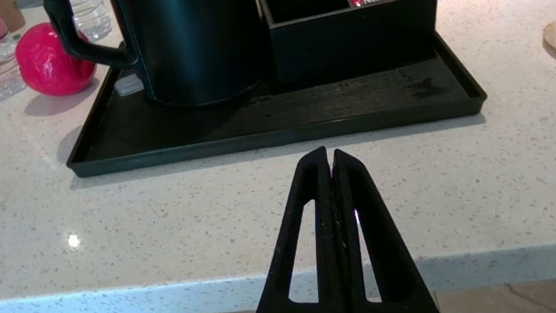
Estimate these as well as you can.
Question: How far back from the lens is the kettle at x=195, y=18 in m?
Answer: 0.398 metres

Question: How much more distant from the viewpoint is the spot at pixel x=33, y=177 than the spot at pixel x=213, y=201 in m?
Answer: 0.062 metres

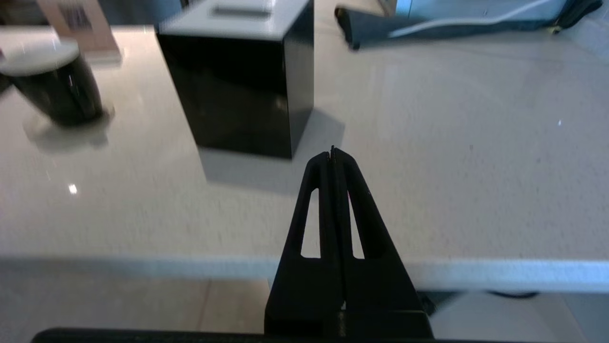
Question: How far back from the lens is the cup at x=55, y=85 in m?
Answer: 0.391 metres

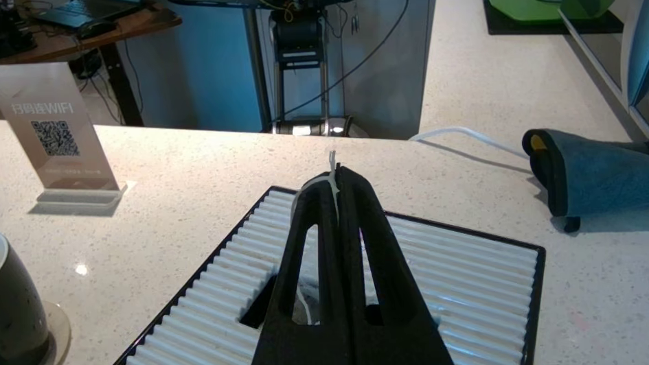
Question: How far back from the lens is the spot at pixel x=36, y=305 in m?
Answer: 0.314 metres

